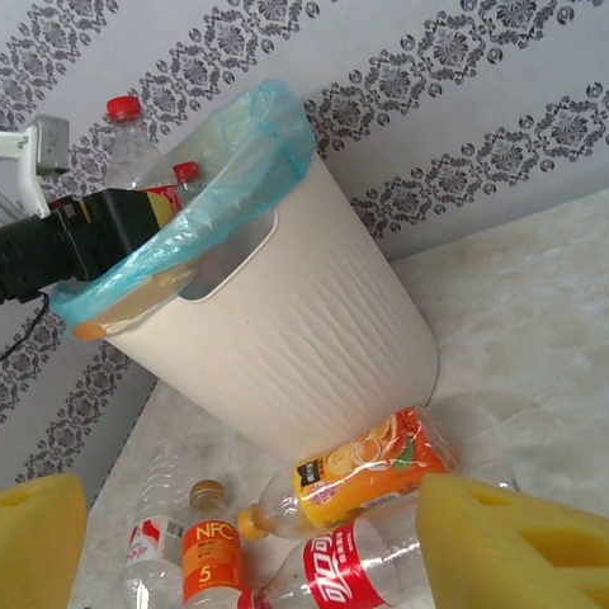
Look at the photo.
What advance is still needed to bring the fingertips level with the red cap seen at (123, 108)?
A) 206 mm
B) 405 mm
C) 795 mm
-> B
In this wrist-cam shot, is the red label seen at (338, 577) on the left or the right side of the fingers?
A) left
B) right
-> B
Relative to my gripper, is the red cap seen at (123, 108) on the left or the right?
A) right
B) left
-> B
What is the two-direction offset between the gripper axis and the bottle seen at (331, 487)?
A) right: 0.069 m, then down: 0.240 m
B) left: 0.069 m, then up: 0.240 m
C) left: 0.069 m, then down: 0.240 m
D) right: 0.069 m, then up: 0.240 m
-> A
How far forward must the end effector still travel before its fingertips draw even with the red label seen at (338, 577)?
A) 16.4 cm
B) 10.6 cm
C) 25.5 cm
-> A
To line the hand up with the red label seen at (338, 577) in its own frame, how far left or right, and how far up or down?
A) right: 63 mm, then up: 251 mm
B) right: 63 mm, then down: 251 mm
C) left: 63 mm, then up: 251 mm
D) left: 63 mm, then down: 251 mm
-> B
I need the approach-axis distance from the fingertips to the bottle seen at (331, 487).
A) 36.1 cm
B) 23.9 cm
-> B
